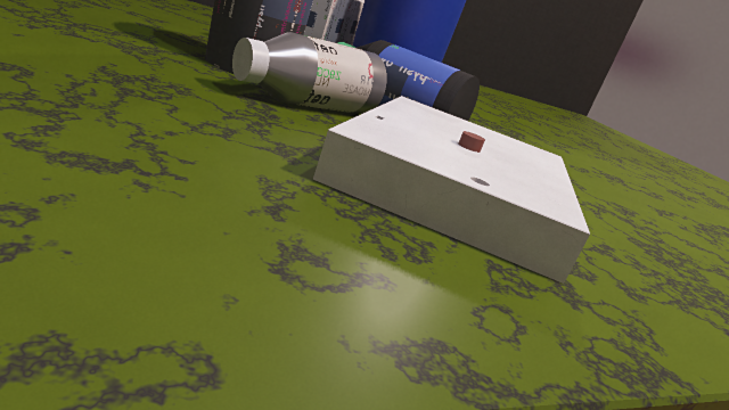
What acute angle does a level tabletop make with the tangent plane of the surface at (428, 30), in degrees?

88

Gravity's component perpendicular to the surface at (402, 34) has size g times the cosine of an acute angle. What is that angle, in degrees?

88

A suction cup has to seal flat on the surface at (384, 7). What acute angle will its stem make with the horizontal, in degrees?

2

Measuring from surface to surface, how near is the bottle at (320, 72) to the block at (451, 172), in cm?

1.3

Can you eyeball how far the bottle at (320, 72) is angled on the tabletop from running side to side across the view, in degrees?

38

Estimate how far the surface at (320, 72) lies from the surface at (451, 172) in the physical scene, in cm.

16.5

